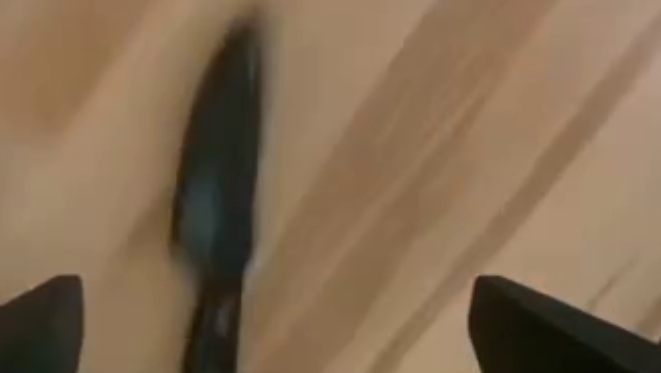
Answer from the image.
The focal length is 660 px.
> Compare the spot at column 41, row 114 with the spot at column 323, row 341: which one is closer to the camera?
spot at column 41, row 114
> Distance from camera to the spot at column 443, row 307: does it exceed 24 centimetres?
yes
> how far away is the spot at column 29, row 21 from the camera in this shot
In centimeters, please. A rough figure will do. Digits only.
21
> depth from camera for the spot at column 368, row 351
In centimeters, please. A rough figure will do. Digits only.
31
